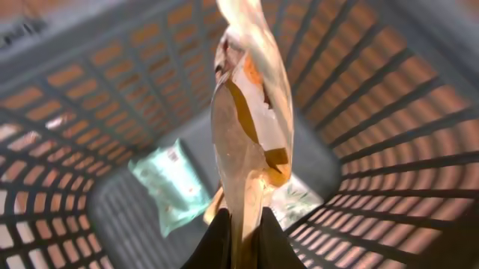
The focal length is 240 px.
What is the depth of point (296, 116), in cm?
40.6
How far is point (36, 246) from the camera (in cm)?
24.3
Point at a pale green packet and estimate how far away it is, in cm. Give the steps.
Position in the image: (163, 171)
Opposite edges: (154, 151), (188, 222)
Span in the image = sqrt((188 - 154)^2 + (222 - 151)^2) = 79 px
Real span ≈ 11.5 cm
Distance = focal length * real span / span in the image = 240 * 11.5 / 79 = 34.9 cm
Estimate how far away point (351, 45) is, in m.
0.252
